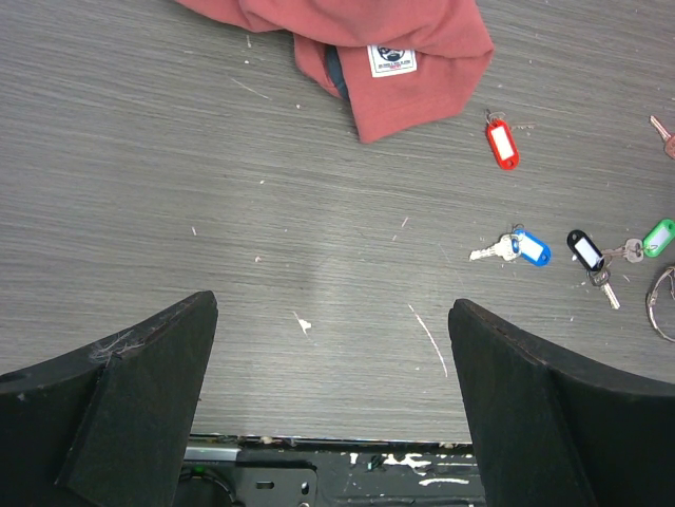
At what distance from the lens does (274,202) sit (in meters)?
0.353

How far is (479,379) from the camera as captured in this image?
118 millimetres

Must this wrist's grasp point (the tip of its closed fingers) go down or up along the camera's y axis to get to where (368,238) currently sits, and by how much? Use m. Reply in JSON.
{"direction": "up", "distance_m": 0.033}

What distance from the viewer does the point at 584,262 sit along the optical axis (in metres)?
0.410

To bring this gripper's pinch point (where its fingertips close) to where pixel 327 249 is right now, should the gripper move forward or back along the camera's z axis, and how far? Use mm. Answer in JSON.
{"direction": "forward", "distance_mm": 213}

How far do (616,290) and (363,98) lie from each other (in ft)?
1.060

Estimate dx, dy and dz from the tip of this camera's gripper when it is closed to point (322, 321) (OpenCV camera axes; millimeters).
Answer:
(-12, 41, 213)

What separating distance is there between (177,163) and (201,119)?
0.041m

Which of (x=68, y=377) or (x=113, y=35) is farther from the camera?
(x=113, y=35)

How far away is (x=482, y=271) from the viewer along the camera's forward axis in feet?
1.283

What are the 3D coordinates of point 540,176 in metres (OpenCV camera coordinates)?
(0.198, -0.077, 0.402)

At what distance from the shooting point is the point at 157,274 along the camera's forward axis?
1.103 feet

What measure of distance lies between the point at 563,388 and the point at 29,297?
373 millimetres

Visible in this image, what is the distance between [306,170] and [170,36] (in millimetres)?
155

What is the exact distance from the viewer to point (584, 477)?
0.231 feet

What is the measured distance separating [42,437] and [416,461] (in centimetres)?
37.5

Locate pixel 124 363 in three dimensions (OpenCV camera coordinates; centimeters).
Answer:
(-4.5, 2.3, 8.6)

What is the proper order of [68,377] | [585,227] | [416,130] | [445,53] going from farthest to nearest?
[585,227], [416,130], [445,53], [68,377]

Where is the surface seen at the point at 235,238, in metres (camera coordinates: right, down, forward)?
(-0.086, -0.015, 0.348)

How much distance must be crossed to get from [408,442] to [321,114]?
306mm

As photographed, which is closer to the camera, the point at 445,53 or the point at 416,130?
the point at 445,53

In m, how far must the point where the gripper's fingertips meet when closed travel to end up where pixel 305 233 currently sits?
0.214

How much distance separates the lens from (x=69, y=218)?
1.061 ft

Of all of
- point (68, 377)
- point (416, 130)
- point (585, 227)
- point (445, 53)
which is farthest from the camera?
point (585, 227)

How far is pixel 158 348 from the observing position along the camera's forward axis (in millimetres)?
102

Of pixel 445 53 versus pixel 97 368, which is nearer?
pixel 97 368

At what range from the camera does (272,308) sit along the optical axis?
354mm
